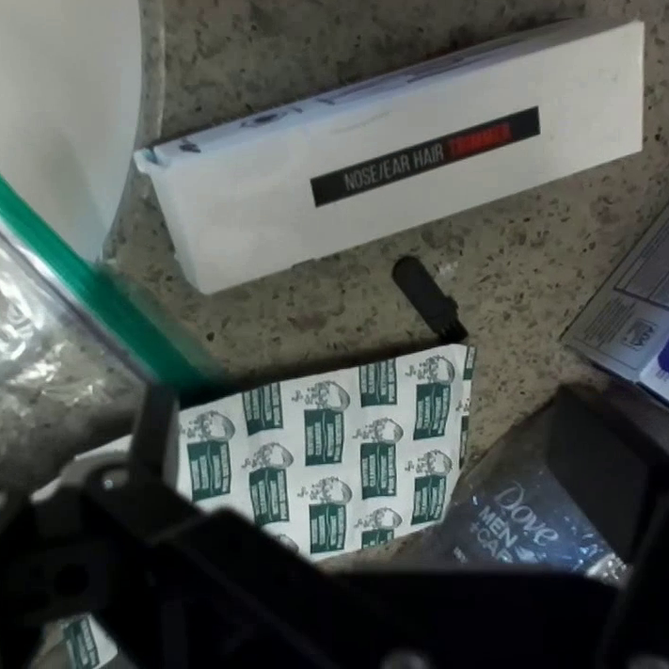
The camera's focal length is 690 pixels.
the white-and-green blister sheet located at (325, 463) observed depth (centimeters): 28
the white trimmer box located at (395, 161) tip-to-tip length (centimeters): 16
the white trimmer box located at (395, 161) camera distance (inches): 8
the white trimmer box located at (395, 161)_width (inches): 2
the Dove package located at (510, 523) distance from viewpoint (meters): 0.29
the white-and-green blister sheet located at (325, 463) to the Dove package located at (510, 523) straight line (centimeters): 9
